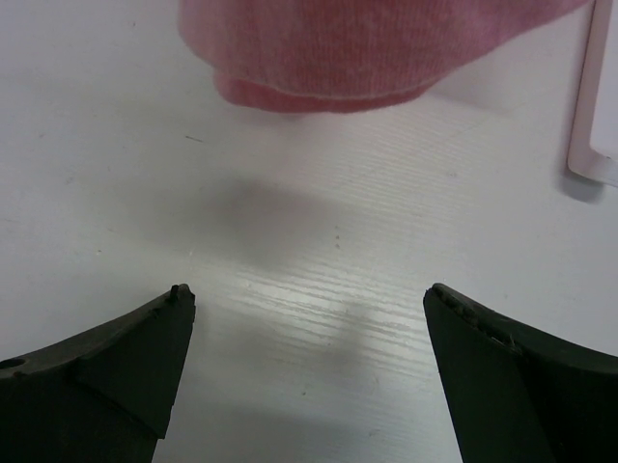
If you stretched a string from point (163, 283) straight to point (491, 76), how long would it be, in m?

0.234

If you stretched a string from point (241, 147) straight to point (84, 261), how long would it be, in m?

0.099

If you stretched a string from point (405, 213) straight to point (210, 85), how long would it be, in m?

0.132

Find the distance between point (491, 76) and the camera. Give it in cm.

24.4

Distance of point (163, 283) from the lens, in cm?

18.7

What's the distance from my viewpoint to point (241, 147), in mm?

209

